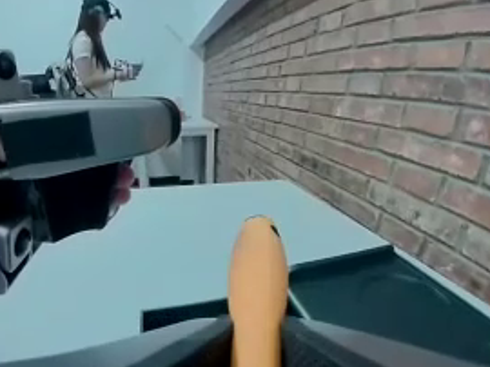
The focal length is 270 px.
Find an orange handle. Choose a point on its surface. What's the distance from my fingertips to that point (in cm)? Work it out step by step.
Where the fingertips would meet: pixel (239, 313), depth ≈ 10.7 cm
Orange handle: pixel (258, 273), depth ≈ 12.1 cm
Forward = object depth − fingertip depth = 12.1 − 10.7 = 1.4 cm
Right of the fingertips ≈ 0.8 cm
Down from the fingertips ≈ -1.3 cm
Straight-line distance = √(forward² + right² + down²) = √(1.4² + 0.8² + (-1.3)²) = 2.1 cm
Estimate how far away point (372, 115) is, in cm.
58.3
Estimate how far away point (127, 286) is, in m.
0.320
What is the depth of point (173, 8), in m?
2.330
